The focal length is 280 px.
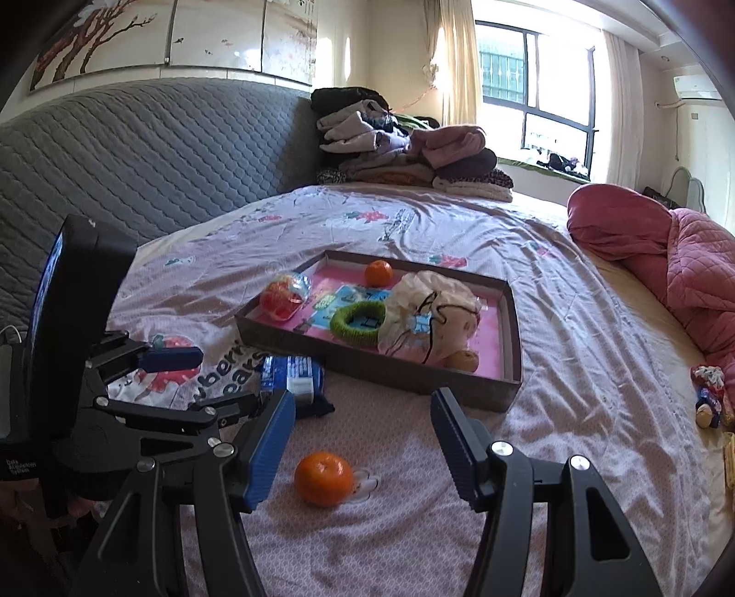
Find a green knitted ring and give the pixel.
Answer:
(356, 325)

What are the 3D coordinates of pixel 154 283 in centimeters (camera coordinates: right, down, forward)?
(-38.3, -6.9, 40.6)

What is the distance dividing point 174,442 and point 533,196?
121.79 inches

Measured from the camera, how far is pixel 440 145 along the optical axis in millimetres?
1085

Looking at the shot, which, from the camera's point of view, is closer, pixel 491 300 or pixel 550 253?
pixel 491 300

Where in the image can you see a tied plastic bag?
(432,317)

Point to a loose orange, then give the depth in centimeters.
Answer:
(324, 478), 15.8 centimeters

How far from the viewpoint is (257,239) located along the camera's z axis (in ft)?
1.90

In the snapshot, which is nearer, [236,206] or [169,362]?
[169,362]

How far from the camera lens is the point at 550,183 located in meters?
2.12

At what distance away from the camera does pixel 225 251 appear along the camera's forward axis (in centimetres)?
53.2

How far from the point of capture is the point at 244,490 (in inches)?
2.47

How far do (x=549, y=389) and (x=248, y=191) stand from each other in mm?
1133

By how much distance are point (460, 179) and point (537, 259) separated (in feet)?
2.64

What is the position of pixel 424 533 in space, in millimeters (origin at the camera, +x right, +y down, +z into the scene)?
(39, 139, 143)

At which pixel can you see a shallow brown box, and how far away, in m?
(368, 365), 0.252 m

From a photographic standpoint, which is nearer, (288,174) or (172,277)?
(172,277)

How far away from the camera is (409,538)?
5.58 inches

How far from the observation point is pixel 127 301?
1.177 feet

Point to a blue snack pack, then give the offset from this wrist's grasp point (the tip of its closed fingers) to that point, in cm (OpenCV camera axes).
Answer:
[294, 379], offset (-5.9, 1.1, 9.5)

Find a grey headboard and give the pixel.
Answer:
[138, 152]

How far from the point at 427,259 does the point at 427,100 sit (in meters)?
2.58

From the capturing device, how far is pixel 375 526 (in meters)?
0.15
